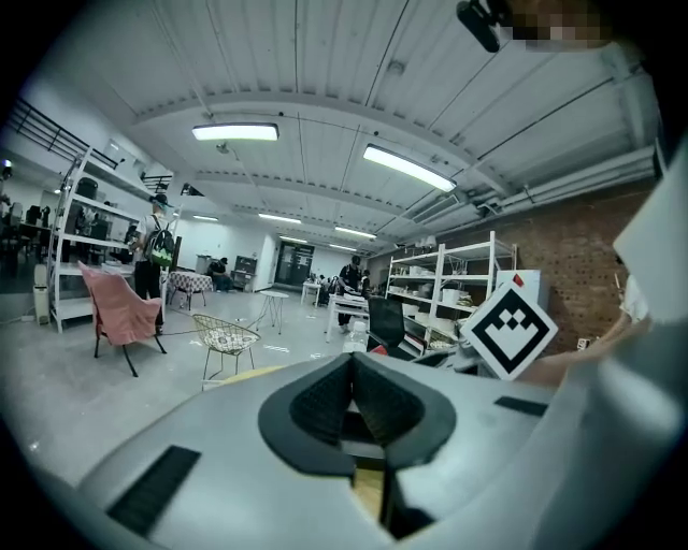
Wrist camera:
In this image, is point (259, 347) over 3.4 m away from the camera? No.
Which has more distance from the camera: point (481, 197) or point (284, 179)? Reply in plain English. Of point (284, 179) and point (481, 197), the more remote from the camera is point (284, 179).
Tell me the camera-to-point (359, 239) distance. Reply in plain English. The z-distance from the camera to point (359, 239) is 4.75 m.
